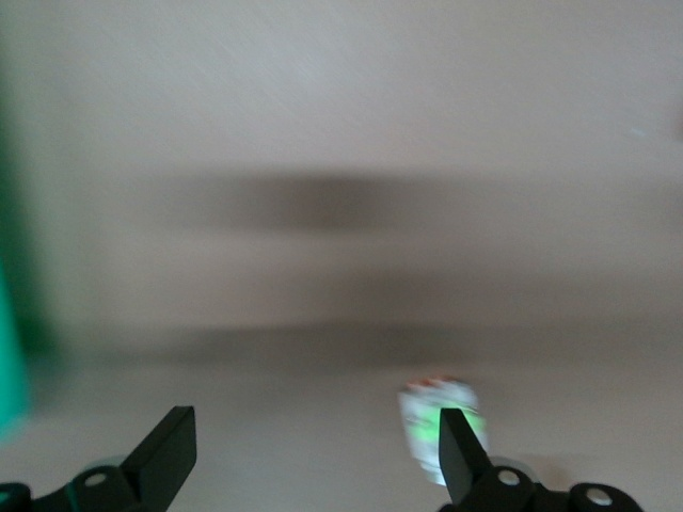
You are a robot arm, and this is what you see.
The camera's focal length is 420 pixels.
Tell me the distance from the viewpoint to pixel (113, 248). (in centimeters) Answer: about 21.8 cm
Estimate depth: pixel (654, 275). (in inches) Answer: about 10.2 in
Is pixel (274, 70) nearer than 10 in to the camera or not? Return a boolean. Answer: true
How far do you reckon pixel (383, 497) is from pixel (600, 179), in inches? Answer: about 10.2 in
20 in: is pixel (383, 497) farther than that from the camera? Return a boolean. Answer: false
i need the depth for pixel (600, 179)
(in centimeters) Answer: about 23.2 cm
